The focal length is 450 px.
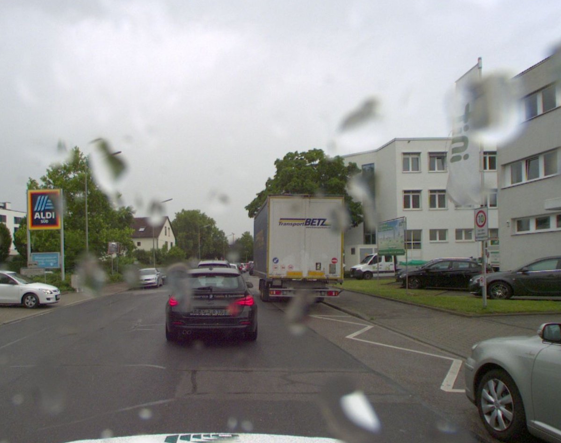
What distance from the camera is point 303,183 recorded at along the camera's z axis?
48516 mm

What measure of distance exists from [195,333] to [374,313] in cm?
765

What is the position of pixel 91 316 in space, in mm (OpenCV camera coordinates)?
(-5892, 2908, 13077)

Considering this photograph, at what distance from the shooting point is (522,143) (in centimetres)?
3145

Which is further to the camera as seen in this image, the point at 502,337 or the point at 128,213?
the point at 128,213

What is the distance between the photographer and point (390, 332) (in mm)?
10973

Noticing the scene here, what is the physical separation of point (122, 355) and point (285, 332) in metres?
3.89

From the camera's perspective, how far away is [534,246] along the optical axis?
1187 inches

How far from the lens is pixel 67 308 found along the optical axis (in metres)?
16.4

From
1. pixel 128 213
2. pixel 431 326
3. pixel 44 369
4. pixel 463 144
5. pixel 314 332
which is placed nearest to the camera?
pixel 44 369

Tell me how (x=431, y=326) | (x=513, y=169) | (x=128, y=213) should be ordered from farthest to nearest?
(x=128, y=213) > (x=513, y=169) > (x=431, y=326)

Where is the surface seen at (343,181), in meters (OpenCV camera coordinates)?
(5.49, -3.71, 46.37)

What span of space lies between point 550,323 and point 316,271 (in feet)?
39.5

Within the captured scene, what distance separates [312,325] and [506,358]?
712 centimetres

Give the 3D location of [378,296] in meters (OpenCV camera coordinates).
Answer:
(3.68, 3.02, 19.02)

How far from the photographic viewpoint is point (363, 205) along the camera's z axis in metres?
51.3

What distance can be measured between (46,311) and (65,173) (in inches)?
972

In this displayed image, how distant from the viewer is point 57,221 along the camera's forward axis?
25763 mm

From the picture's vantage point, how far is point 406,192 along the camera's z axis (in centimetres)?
4806

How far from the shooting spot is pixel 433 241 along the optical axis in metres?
46.7

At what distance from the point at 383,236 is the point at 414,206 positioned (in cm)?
2564

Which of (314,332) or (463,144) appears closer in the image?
(314,332)

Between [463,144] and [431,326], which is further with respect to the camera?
[463,144]
